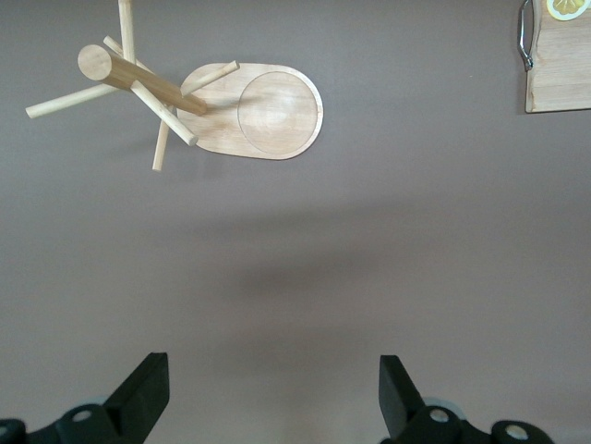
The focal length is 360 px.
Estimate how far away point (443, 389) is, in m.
0.647
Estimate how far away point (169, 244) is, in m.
0.589
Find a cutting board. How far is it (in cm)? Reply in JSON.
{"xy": [559, 78], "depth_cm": 52.0}
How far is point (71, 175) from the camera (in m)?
0.564
